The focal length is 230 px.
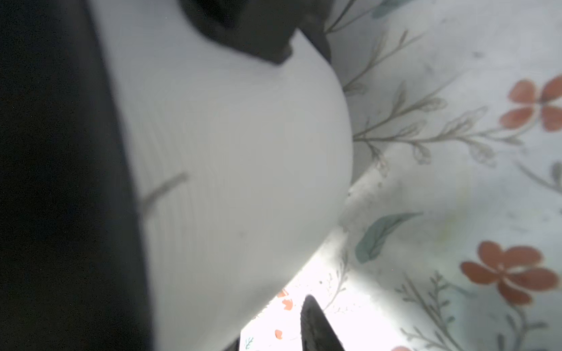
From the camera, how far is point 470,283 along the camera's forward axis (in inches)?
3.08

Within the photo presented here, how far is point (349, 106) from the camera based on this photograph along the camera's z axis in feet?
0.31

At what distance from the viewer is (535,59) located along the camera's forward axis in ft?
0.21

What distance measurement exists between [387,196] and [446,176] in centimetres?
2.0

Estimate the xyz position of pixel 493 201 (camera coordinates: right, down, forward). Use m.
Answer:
(0.065, 0.008, 0.072)

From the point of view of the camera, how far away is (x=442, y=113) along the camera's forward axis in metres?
0.08

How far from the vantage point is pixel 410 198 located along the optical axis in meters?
0.09

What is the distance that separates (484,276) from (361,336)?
0.06 meters

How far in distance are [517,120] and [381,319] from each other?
0.271ft

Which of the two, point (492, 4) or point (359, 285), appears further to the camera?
point (359, 285)

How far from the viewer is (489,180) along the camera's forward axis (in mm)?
72

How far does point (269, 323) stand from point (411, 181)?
4.68 inches

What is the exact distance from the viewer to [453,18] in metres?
0.07

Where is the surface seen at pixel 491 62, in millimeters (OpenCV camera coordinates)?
(61, -31, 69)

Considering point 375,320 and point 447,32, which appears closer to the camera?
point 447,32

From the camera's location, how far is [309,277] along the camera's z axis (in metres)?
0.12

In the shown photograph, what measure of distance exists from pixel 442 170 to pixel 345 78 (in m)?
0.05

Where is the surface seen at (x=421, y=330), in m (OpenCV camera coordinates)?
(0.054, 0.056, 0.089)

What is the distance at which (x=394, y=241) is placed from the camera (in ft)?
0.30

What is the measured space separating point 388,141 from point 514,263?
0.05 meters

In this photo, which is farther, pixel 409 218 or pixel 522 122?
pixel 409 218
